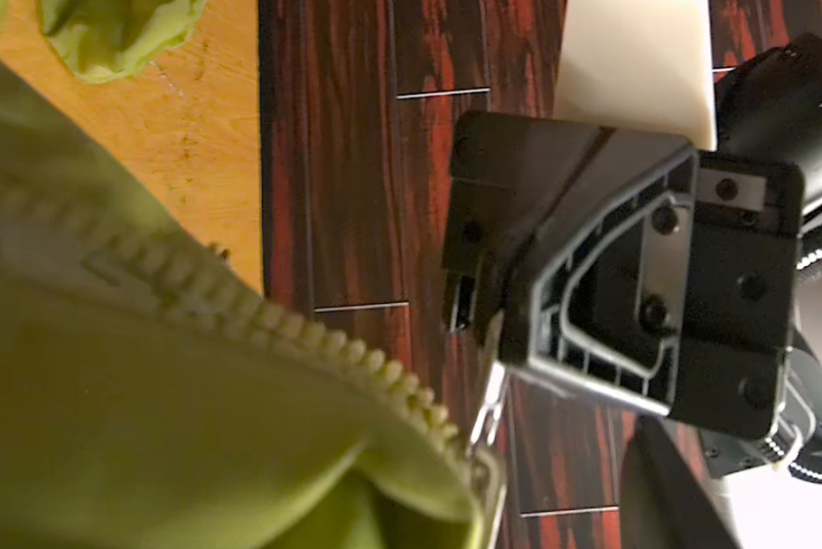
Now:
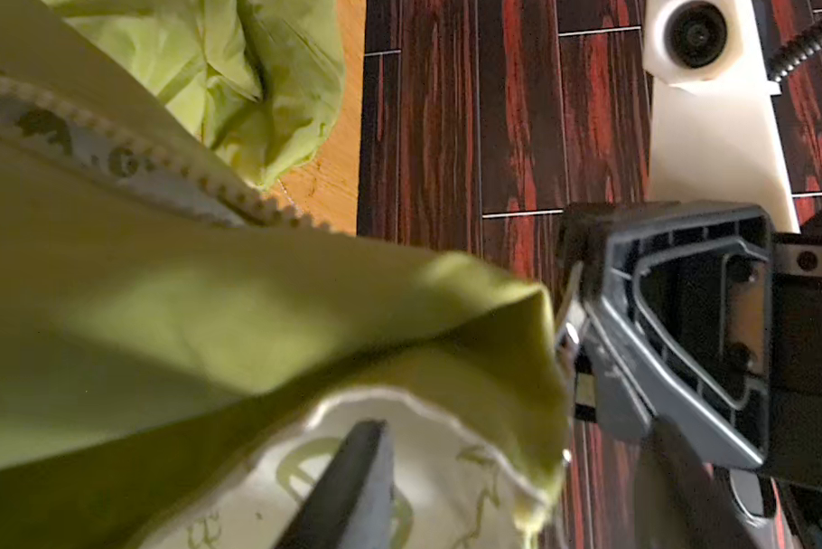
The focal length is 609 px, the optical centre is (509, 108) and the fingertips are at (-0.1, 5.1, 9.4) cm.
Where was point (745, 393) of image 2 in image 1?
[659, 356]
